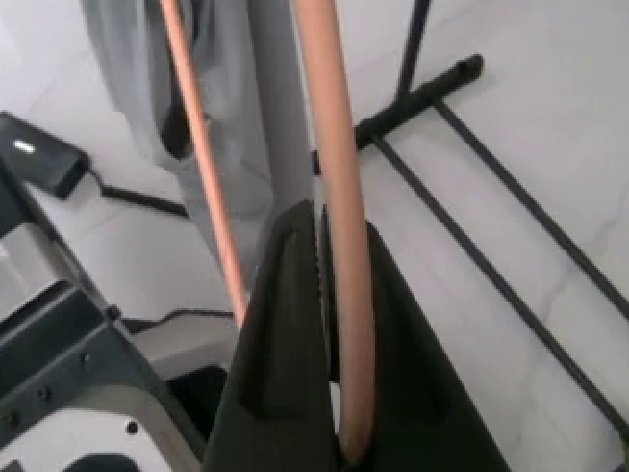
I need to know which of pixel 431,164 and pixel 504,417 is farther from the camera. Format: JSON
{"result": "pixel 431,164"}
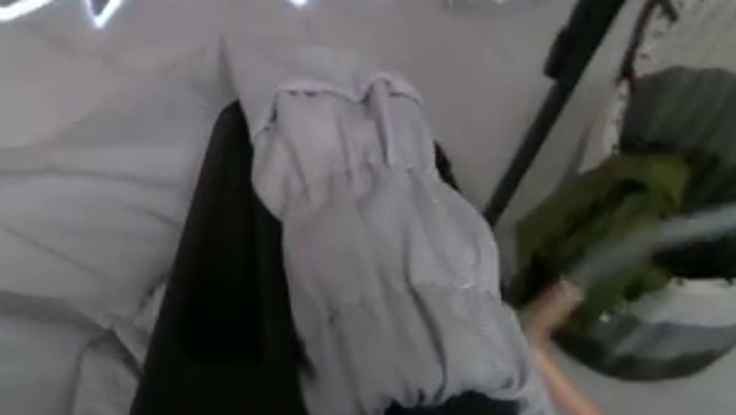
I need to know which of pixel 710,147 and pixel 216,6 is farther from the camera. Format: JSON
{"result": "pixel 216,6"}
